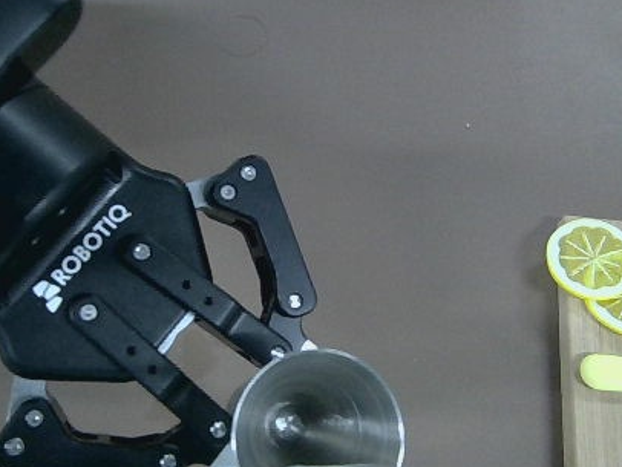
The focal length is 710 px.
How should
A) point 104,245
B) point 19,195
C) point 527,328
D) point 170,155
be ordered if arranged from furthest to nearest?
point 170,155
point 527,328
point 104,245
point 19,195

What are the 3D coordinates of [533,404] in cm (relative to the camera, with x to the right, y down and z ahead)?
(14.1, 10.9, 45.0)

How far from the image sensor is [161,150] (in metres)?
0.523

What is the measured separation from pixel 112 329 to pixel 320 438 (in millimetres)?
75

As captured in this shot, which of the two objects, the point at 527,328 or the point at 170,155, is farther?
the point at 170,155

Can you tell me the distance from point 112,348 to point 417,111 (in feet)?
1.236

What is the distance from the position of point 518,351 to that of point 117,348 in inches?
12.36

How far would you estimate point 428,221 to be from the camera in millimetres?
505

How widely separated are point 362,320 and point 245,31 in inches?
10.22

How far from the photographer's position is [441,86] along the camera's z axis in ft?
1.828

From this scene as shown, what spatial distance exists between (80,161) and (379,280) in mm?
295

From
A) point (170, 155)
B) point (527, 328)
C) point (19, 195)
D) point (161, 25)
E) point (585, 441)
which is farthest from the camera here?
point (161, 25)

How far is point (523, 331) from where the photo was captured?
1.546 feet

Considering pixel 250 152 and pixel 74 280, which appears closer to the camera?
pixel 74 280

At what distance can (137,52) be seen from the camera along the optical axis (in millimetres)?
562

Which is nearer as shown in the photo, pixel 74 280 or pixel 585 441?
pixel 74 280

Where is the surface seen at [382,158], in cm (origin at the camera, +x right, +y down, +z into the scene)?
(5.3, -5.5, 52.7)

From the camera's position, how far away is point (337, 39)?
57.4 cm

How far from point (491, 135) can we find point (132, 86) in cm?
27.6

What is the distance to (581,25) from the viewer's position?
0.589 metres

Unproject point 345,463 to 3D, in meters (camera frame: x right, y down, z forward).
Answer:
(0.011, 0.071, 0.216)

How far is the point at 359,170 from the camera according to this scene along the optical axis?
0.522m

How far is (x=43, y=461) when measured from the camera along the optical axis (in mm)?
216
